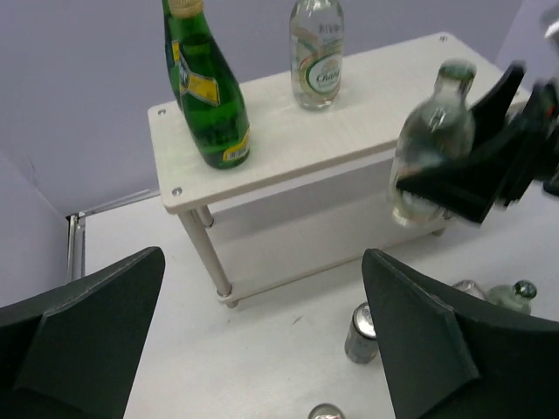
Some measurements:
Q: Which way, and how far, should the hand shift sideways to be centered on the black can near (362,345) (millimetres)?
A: Right by 134 mm.
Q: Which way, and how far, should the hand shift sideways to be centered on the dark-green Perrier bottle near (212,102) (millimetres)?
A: Left by 58 mm.
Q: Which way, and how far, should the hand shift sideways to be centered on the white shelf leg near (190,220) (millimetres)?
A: Left by 103 mm.
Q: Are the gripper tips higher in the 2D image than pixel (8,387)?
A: Yes.
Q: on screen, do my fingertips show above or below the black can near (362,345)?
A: Above.
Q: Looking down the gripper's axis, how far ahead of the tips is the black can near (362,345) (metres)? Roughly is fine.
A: 0.09 m.
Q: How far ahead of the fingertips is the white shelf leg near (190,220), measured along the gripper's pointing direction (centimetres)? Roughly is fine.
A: 19 cm.
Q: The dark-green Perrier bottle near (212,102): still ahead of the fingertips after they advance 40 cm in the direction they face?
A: No.
